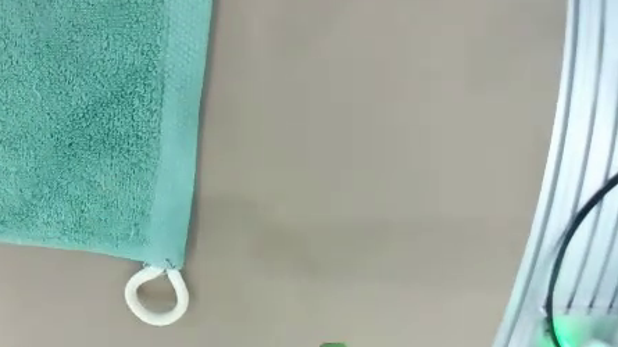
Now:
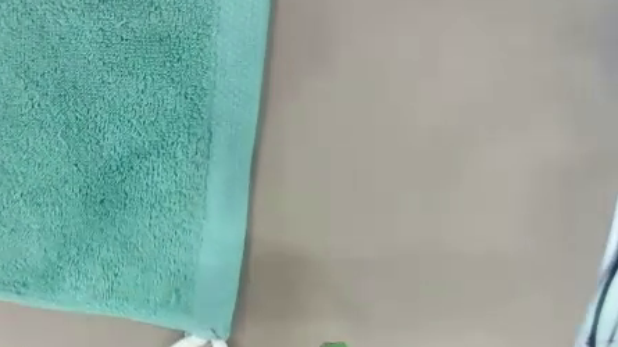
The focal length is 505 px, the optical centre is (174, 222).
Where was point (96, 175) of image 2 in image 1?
[65, 122]
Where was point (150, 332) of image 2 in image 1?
[112, 263]
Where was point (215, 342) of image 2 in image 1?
[170, 271]
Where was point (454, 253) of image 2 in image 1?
[385, 193]
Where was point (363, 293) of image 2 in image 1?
[301, 228]
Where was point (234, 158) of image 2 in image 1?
[183, 106]
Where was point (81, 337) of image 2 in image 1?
[52, 271]
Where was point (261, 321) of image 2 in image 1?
[211, 253]
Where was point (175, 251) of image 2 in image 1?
[134, 189]
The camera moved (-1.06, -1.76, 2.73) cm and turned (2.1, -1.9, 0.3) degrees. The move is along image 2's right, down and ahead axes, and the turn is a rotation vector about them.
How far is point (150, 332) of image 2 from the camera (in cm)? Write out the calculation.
Match in image 1: (112, 263)
Lens distortion: small
Without the rotation = (112, 263) rotated by (-2.1, 1.9, -0.3) degrees = (129, 282)
Shift in y = 282 − 332 = -50 px
Pixels from centre = 282 − 222 = 60 px
Depth = (focal length × move down − pixels from centre × move ahead) ÷ shift = (505 × (-1.76) − 60 × 2.73) ÷ (-50) = (-888.8 − 163.8) ÷ (-50) = -1052.6 ÷ (-50) = 21.1 cm
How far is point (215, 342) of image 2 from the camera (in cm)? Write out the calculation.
Match in image 1: (170, 271)
Lens distortion: small
Without the rotation = (170, 271) rotated by (-2.1, 1.9, -0.3) degrees = (187, 290)
Shift in y = 290 − 342 = -52 px
Pixels from centre = 290 − 222 = 68 px
Depth = (focal length × move down − pixels from centre × move ahead) ÷ shift = (505 × (-1.76) − 68 × 2.73) ÷ (-52) = (-888.8 − 185.64) ÷ (-52) = -1074.44 ÷ (-52) = 20.7 cm
